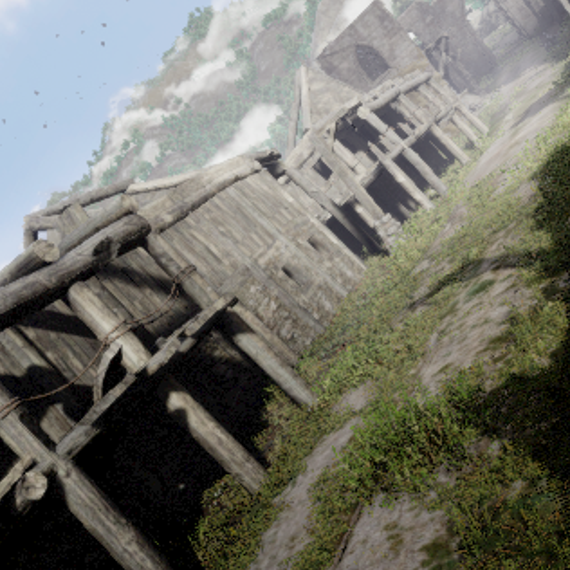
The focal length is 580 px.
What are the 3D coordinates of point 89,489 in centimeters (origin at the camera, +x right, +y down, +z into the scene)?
(-242, 253, 691)

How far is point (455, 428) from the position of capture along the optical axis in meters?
5.74

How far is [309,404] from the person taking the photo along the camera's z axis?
10786 millimetres

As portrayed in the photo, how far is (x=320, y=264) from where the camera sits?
18.8 meters

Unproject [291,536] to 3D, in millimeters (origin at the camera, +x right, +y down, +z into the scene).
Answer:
(58, 2858, 6463)

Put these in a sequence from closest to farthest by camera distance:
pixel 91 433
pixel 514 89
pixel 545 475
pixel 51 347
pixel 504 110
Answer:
pixel 545 475 → pixel 91 433 → pixel 51 347 → pixel 504 110 → pixel 514 89

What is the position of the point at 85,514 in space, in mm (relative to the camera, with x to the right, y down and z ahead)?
(-2438, 2811, 6819)

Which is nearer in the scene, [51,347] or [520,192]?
[51,347]

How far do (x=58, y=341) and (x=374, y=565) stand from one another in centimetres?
779

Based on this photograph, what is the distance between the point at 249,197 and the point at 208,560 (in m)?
12.8

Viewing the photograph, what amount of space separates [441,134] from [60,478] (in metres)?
25.5

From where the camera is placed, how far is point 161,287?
531 inches

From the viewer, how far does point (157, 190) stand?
21.7 metres

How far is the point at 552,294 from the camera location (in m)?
7.30

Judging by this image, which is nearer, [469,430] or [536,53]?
[469,430]

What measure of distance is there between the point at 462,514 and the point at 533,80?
38272 mm

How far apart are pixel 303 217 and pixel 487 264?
10.4 metres

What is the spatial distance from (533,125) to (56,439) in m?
19.2

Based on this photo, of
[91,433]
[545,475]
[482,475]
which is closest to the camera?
[545,475]

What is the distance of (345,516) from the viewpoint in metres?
6.09

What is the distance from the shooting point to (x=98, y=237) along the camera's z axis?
989 cm

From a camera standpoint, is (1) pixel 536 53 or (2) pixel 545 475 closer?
(2) pixel 545 475

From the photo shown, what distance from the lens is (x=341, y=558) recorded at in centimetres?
545
